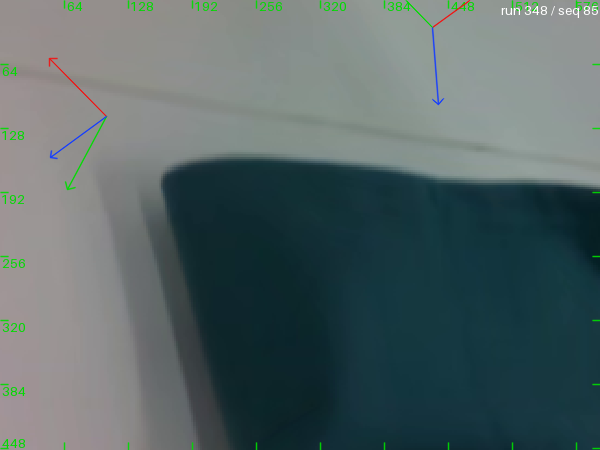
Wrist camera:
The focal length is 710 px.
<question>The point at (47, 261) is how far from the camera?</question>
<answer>approx. 23.6 cm</answer>
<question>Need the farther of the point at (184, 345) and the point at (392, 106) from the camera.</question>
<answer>the point at (392, 106)</answer>
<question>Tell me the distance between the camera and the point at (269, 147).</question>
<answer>approx. 33.7 cm</answer>
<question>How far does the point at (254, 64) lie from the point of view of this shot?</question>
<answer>approx. 37.8 cm</answer>
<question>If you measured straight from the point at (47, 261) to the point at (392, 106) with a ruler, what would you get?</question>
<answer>approx. 24.8 cm</answer>
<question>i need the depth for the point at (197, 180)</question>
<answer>approx. 26.3 cm</answer>
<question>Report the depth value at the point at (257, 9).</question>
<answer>approx. 41.9 cm</answer>
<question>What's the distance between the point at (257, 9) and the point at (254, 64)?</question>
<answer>approx. 5.7 cm</answer>
